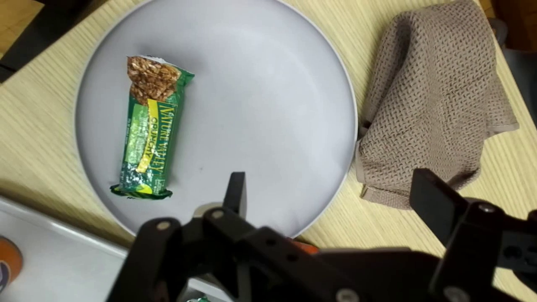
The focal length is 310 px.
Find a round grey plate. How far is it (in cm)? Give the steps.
Pixel: (252, 109)
Endpoints: (74, 115), (356, 119)
Size in pixels = √((356 - 74)² + (119 - 115)²) = 282 px
Physical size ≈ 26.2 cm
Distance = focal length × physical size / size in pixels = 310 × 26.2 / 282 = 28.8 cm
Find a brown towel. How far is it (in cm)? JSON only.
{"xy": [431, 100], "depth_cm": 28.1}
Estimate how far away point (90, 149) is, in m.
0.280
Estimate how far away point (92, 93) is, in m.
0.269
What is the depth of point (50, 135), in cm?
28.0
